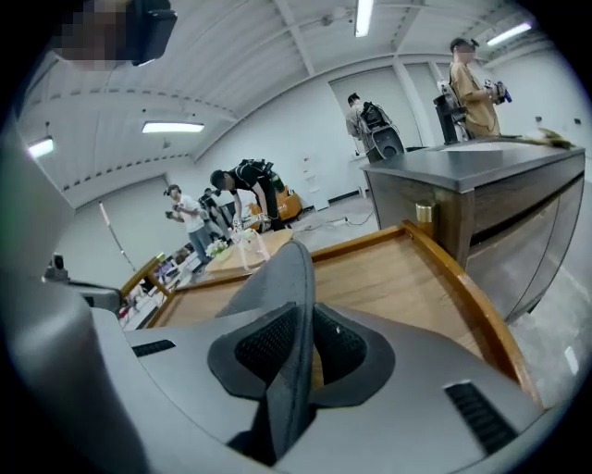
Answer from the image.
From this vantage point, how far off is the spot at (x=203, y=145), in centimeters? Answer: ~284.2 cm
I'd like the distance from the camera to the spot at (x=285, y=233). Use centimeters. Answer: ~111.1 cm
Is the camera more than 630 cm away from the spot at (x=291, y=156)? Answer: No
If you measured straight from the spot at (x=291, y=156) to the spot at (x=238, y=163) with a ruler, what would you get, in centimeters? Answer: ~141.4 cm
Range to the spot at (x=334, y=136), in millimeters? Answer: ~2427 mm
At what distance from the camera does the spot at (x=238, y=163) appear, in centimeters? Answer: ~309.7 cm
